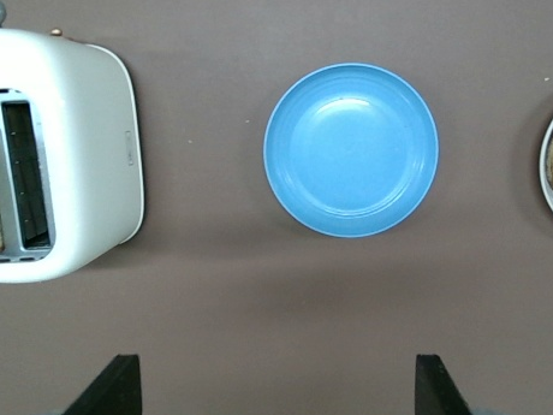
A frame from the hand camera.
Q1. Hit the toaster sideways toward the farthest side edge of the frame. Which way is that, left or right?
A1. right

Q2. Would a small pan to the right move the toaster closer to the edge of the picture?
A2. yes

